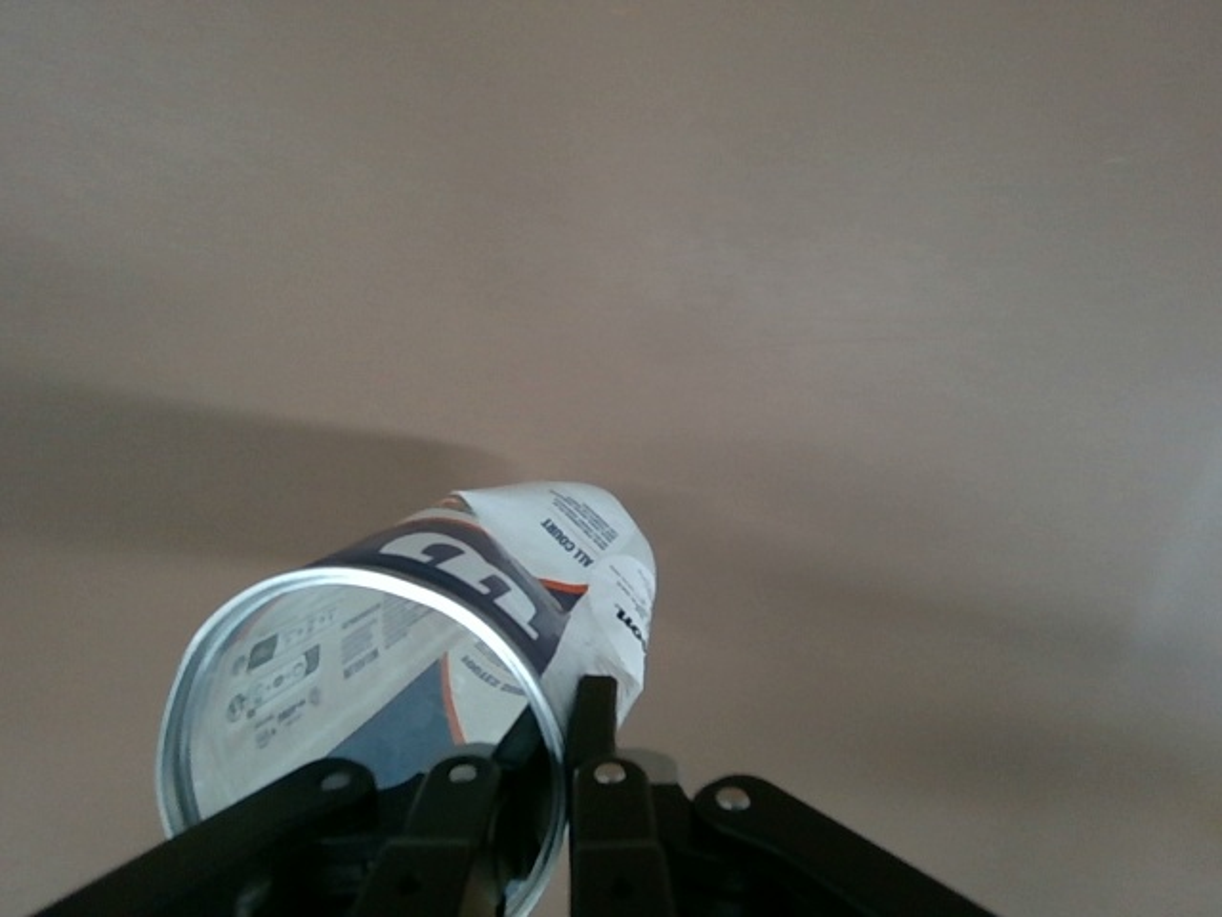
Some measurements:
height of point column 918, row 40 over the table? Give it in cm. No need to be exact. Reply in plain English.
It's 0 cm up.

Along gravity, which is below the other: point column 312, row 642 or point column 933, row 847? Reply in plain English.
It's point column 933, row 847.

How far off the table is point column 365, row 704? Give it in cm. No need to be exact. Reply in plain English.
It's 23 cm up.

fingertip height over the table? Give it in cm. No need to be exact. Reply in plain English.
I'd estimate 26 cm.

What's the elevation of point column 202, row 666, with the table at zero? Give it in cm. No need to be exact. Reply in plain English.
It's 25 cm up.

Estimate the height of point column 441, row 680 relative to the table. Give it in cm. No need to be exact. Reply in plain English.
Its height is 22 cm.

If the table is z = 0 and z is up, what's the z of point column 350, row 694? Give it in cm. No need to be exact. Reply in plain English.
Its height is 23 cm.

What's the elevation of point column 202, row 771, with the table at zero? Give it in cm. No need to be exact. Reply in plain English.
Its height is 25 cm.

